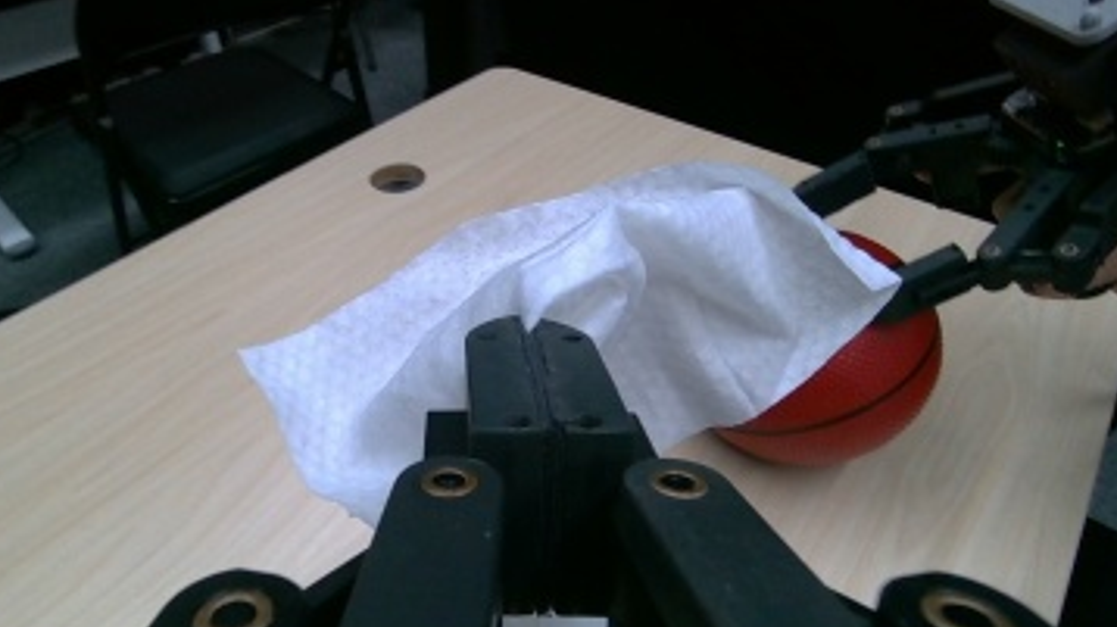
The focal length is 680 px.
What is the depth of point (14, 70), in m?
1.600
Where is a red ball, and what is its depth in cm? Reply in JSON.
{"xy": [856, 403], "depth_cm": 30.0}
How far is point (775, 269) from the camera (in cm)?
13.4
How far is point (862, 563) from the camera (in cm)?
33.7
